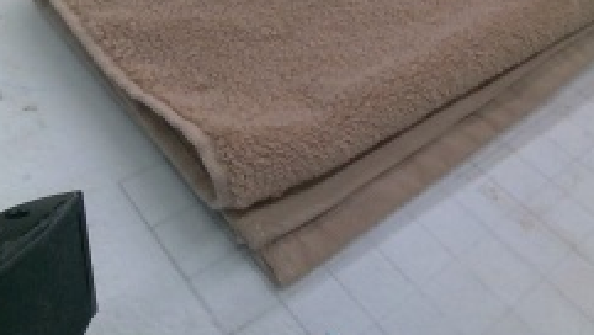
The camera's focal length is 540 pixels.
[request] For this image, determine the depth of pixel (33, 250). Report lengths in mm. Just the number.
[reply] 75
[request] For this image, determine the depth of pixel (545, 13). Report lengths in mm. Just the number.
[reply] 231
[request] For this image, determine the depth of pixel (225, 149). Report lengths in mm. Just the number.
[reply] 160
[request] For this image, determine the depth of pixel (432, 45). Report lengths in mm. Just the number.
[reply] 208
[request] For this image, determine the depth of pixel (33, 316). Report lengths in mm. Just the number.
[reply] 74
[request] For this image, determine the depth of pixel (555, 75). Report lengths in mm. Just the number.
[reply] 250
